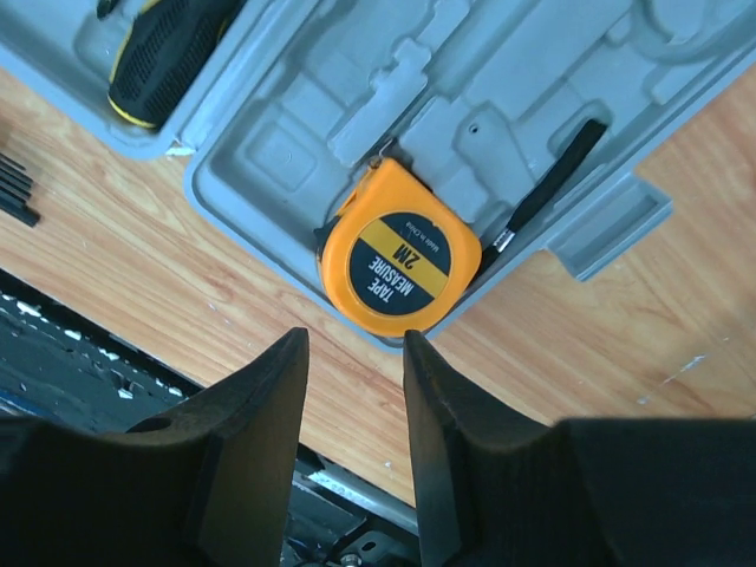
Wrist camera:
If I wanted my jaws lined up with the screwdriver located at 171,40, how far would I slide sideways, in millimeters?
58 millimeters to the left

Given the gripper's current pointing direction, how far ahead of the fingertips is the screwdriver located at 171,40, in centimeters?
7.0 centimeters

